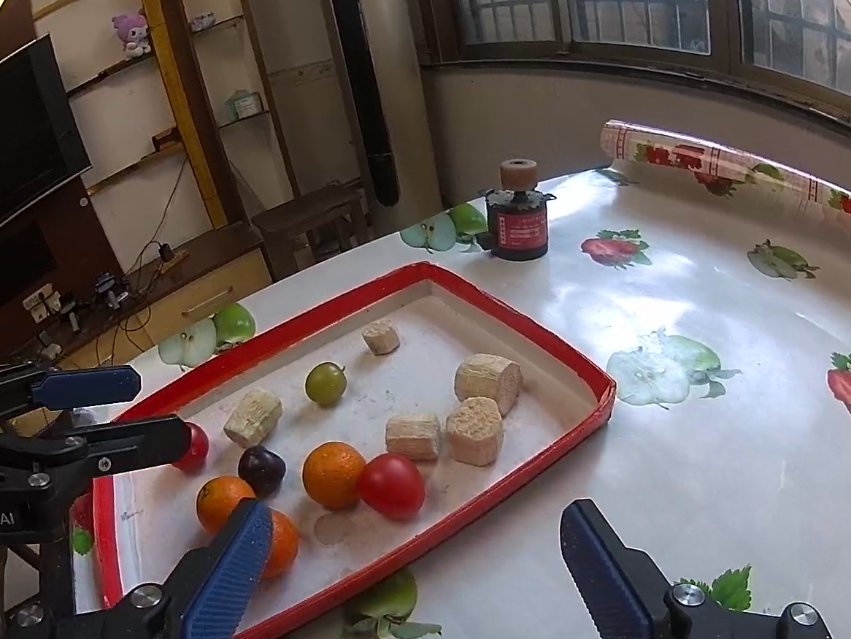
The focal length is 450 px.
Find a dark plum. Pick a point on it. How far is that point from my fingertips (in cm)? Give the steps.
Where the fingertips would meet: at (417, 507), depth ≈ 12.9 cm
Dark plum: at (262, 471), depth ≈ 23.8 cm
Forward = object depth − fingertip depth = 23.8 − 12.9 = 10.9 cm
Right of the fingertips ≈ -8.6 cm
Down from the fingertips ≈ 1.2 cm
Total distance = √(forward² + right² + down²) = √(10.9² + (-8.6)² + 1.2²) = 13.9 cm
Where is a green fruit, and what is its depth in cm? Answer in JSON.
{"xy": [326, 383], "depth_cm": 28.6}
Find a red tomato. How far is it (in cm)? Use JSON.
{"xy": [392, 486], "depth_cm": 21.3}
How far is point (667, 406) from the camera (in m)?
0.248
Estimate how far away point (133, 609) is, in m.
0.064
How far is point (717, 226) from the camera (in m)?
0.410
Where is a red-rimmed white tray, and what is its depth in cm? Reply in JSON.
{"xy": [546, 339], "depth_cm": 27.3}
